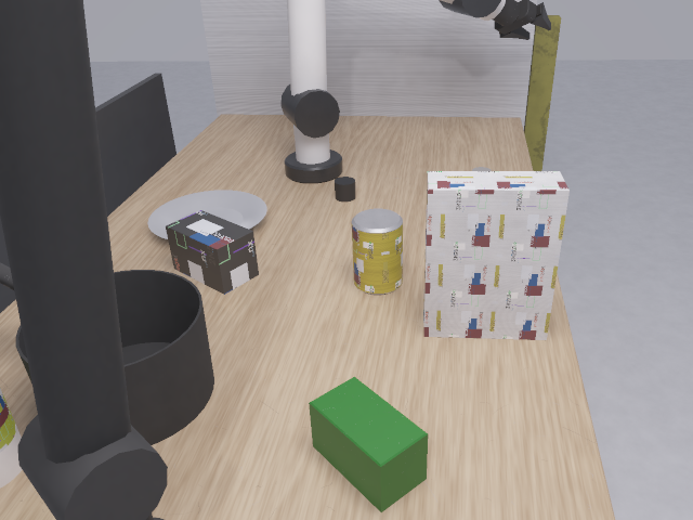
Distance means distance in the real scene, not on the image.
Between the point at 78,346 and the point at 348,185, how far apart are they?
844 millimetres

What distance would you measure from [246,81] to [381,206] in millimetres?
713

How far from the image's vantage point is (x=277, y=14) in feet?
5.175

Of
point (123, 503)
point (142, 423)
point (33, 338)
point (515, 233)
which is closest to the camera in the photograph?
point (33, 338)

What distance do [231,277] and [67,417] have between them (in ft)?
1.761

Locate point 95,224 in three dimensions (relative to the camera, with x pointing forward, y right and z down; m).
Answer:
(0.369, -0.149, -0.021)

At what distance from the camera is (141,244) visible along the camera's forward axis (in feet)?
3.568

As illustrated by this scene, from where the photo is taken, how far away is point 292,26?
1.165 metres

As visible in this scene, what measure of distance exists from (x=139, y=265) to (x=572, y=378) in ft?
2.249

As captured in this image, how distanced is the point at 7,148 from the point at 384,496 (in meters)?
0.438

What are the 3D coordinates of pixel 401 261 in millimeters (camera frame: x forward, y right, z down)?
(910, 80, 2)

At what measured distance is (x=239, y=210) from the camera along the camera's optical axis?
1177 millimetres

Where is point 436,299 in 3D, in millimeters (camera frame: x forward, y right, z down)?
(795, 116, 51)

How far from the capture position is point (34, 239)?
351 millimetres

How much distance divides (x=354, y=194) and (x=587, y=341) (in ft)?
3.309

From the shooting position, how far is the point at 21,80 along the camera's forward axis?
12.42 inches

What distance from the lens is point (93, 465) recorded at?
1.349 feet

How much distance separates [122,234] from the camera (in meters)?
1.123

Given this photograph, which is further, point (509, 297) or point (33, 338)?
point (509, 297)

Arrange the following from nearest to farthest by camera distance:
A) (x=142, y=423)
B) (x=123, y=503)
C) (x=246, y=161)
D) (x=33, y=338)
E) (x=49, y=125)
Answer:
(x=49, y=125)
(x=33, y=338)
(x=123, y=503)
(x=142, y=423)
(x=246, y=161)

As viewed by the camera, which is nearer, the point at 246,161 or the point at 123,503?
the point at 123,503

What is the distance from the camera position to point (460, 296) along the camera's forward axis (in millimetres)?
789
